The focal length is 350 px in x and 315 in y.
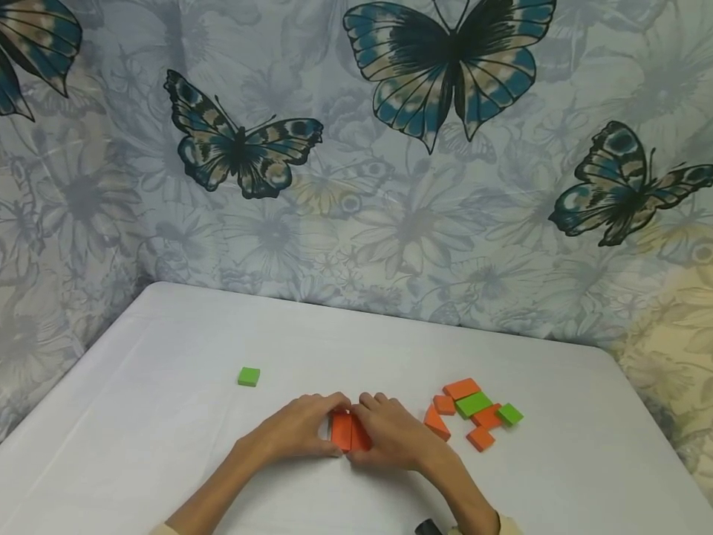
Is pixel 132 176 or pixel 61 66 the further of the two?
pixel 132 176

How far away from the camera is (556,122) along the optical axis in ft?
1.613

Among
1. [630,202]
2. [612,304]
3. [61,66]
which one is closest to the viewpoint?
[61,66]

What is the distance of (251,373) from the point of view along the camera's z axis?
0.589 m

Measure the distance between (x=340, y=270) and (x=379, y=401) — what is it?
29.1 centimetres

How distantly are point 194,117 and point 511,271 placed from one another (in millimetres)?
602

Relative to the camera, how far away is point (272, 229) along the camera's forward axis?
2.171 ft

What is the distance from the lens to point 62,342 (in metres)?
0.505

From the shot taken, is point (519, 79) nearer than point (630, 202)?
Yes

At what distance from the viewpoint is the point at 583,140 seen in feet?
1.628

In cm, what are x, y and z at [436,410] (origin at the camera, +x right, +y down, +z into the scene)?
(12.7, 25.5, 57.2)

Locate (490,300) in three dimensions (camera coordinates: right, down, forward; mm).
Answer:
(266, 72, 717)

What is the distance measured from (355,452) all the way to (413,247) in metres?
0.388

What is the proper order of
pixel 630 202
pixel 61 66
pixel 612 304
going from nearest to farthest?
pixel 61 66 < pixel 630 202 < pixel 612 304

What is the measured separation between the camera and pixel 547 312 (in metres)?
0.738

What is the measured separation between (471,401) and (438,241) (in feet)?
1.016

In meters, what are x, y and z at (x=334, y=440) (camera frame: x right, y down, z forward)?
(-0.034, 0.284, 0.514)

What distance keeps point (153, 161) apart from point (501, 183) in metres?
0.569

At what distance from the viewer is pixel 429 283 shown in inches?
27.58

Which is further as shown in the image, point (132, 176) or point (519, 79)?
point (132, 176)

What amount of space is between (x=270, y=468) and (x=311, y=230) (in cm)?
42.7

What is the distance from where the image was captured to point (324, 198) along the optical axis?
1.974 feet

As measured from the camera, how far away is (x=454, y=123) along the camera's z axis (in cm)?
50.0
